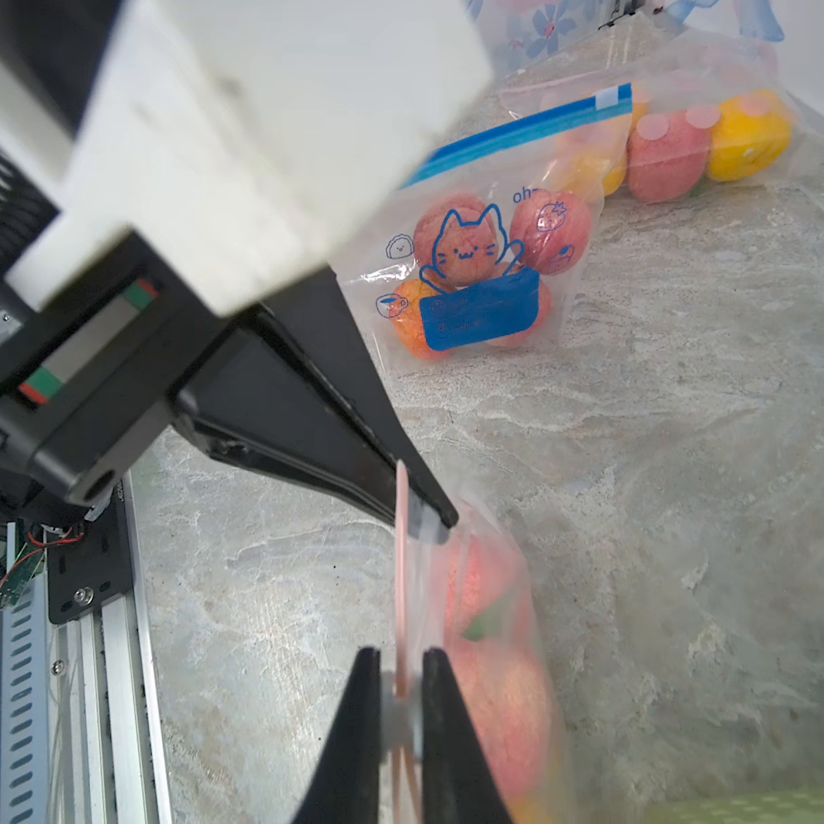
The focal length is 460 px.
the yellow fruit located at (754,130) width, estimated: 0.067 metres.
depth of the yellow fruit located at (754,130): 0.373 metres.
